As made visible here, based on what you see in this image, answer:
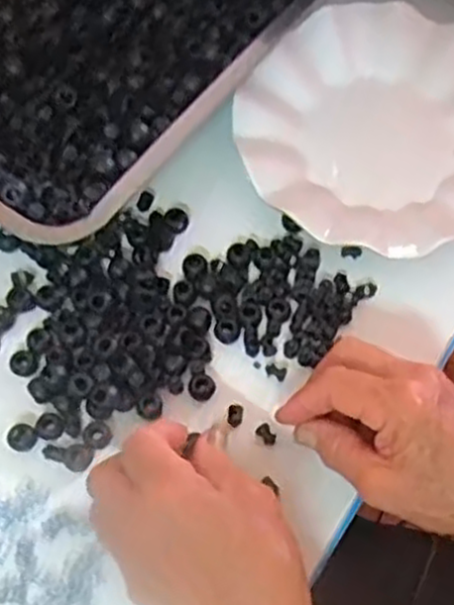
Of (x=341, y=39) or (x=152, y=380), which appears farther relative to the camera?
(x=341, y=39)

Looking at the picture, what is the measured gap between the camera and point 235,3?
1.710 feet

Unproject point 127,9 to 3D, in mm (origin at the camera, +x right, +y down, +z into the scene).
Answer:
(-58, -170, 502)

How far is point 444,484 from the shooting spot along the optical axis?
349 mm

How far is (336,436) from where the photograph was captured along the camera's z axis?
1.294 ft

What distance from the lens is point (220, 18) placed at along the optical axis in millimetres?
517

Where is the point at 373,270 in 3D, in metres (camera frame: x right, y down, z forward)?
(0.092, -0.017, 0.474)

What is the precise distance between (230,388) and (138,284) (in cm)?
8.2

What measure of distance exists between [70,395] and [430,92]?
0.306m

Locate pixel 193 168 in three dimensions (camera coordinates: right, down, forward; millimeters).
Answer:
(-19, -80, 504)

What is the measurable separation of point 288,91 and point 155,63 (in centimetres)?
9.0

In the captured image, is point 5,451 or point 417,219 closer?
point 5,451

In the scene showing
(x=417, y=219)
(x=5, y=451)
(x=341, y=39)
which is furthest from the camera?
(x=341, y=39)

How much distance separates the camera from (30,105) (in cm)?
50.7

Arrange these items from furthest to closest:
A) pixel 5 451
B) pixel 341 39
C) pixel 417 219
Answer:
pixel 341 39 → pixel 417 219 → pixel 5 451

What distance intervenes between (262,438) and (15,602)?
6.31 inches

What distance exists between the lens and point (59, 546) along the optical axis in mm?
402

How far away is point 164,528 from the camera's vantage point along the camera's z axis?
33.0 cm

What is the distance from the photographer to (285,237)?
48.8 centimetres

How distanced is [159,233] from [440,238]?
171mm

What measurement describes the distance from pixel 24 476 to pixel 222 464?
0.120 metres

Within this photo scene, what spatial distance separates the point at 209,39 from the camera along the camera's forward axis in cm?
50.6
